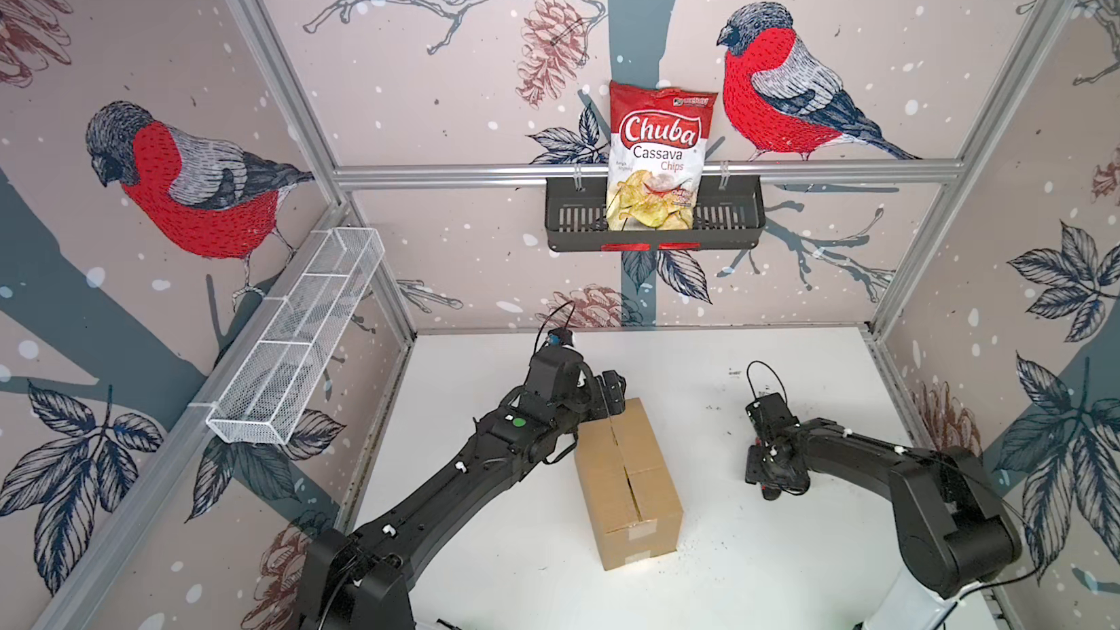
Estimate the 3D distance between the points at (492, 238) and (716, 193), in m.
0.489
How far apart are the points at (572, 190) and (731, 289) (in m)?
0.477
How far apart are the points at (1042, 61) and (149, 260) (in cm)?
132.0
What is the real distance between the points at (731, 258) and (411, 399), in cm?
80.6
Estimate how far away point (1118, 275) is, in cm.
65.7
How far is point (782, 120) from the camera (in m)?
0.907
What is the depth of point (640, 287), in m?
1.202
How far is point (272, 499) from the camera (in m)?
0.802
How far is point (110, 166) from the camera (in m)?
0.564
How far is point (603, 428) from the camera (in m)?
0.859
